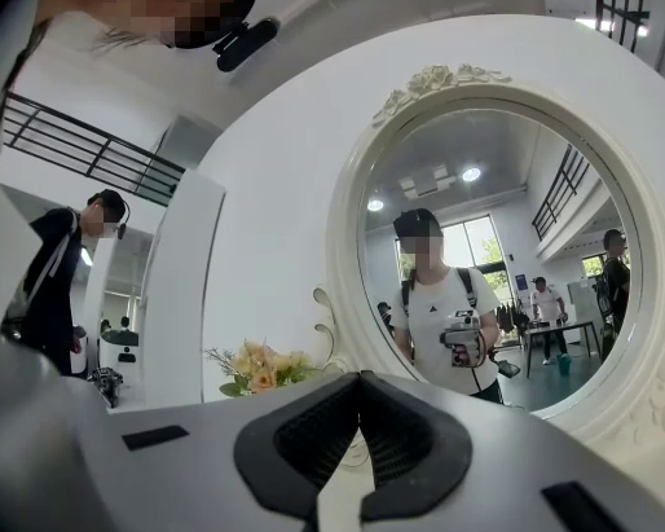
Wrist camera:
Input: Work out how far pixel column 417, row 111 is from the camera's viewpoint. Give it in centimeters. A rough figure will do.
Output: The camera is 32 cm from pixel column 417, row 111.
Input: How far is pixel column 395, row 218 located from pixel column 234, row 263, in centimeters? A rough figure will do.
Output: It comes to 59 cm.
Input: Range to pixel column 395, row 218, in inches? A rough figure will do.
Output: I'd estimate 13 in.
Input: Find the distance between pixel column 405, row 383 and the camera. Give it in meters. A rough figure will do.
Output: Maybe 0.08 m.
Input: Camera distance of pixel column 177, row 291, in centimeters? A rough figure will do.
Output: Looks like 76 cm.
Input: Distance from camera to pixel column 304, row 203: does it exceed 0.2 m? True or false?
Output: true
